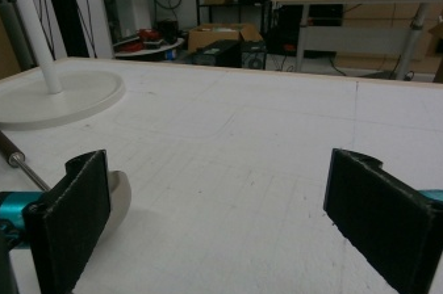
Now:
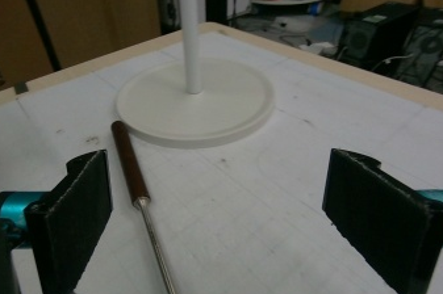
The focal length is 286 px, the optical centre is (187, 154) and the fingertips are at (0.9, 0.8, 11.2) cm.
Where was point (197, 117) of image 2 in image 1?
[60, 105]
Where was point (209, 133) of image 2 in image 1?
[72, 111]
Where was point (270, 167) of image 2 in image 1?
[125, 120]
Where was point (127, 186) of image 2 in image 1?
[0, 154]
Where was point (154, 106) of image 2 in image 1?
[20, 107]
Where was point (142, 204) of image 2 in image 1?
[16, 158]
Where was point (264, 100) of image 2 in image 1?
[116, 86]
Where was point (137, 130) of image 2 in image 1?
[6, 123]
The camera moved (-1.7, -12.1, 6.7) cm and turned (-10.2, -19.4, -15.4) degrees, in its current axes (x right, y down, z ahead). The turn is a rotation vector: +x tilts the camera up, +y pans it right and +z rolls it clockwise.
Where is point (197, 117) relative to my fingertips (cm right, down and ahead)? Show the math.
Same point in image 1: (60, 105)
Lens distortion: small
With the camera's turn undone = (60, 105) rotated by (10.2, 19.4, 15.4) degrees = (183, 38)
Parallax in y = 38 − 117 = -79 px
Pixels from centre = 38 − 154 = -116 px
Depth = (focal length × move down − pixels from centre × move ahead) / parallax = (286 × (-12.1) − (-116) × 6.7) / (-79) = (-3460.6 − (-777.2)) / (-79) = -2683.4 / (-79) = 34.0 cm
Right of the camera = (x − centre x) × depth / focal length = (197 − 187) × 34.0 / 286 = 1.2 cm
Down from the camera = (y − centre y) × depth / focal length = (117 − 154) × 34.0 / 286 = -4.4 cm
From the fingertips = (right, down, depth) − fingertips = (1.2, -4.4, 34.0) − (0.9, 0.8, 11.2) = (0.3, -5.2, 22.8) cm
Would closing now pinch that exact spot? no
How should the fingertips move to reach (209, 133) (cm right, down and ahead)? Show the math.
Same point in image 1: (72, 111)
Lens distortion: small
With the camera's turn undone = (72, 111) rotated by (10.2, 19.4, 15.4) degrees = (192, 46)
Parallax in y = 46 − 133 = -87 px
Pixels from centre = 46 − 154 = -108 px
Depth = (focal length × move down − pixels from centre × move ahead) / parallax = (286 × (-12.1) − (-108) × 6.7) / (-87) = (-3460.6 − (-723.6)) / (-87) = -2737 / (-87) = 31.5 cm
Right of the camera = (x − centre x) × depth / focal length = (209 − 187) × 31.5 / 286 = 2.4 cm
Down from the camera = (y − centre y) × depth / focal length = (133 − 154) × 31.5 / 286 = -2.3 cm
From the fingertips = (right, down, depth) − fingertips = (2.4, -2.3, 31.5) − (0.9, 0.8, 11.2) = (1.5, -3.1, 20.3) cm
Would closing now pinch that exact spot? no
